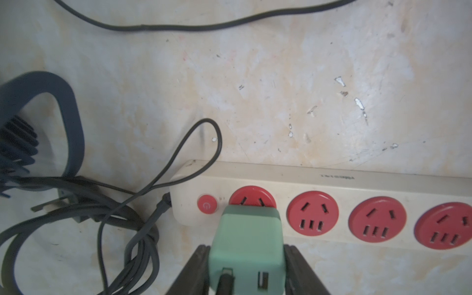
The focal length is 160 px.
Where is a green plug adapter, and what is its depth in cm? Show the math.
Pixel: (246, 251)
Edge pixels: (210, 250), (283, 250)
Span in the image = 283 - 210 = 73 px
True span ~ 3.7 cm
Depth = focal length * true span / span in the image = 160 * 3.7 / 73 = 8.1 cm
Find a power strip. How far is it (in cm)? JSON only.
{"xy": [420, 192], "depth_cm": 10.9}
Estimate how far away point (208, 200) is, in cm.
12.1
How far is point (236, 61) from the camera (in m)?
0.11
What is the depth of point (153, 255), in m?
0.16
